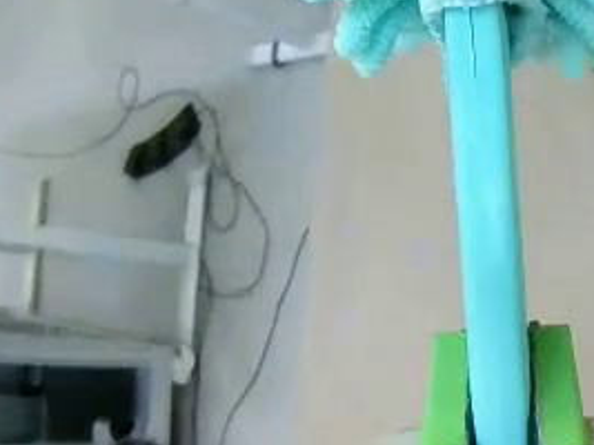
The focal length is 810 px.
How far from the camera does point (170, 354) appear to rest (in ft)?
7.16

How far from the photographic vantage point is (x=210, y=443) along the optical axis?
7.111ft

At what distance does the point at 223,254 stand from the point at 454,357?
2095 millimetres

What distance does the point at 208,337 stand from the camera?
2.22m

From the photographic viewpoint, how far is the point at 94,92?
2860 mm

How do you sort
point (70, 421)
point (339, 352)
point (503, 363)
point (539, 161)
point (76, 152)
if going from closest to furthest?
1. point (503, 363)
2. point (539, 161)
3. point (339, 352)
4. point (70, 421)
5. point (76, 152)

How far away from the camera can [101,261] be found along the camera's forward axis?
260.8cm

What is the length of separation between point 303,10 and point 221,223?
24.54 inches

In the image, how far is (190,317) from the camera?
88.05 inches

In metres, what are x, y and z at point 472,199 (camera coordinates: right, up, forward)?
(0.026, 0.003, 0.119)

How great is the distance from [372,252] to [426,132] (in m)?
0.12

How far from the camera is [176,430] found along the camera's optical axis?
87.35 inches

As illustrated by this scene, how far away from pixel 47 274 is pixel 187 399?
2.995 ft

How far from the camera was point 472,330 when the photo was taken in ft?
0.39

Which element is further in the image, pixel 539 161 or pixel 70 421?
pixel 70 421

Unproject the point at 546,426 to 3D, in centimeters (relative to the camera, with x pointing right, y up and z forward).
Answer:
(3.7, -3.1, 11.6)

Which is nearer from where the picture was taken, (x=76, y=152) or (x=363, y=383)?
(x=363, y=383)

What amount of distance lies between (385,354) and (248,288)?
1450mm

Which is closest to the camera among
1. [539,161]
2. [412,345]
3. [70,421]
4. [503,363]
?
[503,363]

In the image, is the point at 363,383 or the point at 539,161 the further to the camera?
the point at 363,383

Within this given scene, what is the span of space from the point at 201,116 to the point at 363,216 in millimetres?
1706

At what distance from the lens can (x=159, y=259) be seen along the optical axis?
7.295 ft

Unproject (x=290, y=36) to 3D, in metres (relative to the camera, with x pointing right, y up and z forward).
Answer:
(-0.025, 0.491, 2.120)
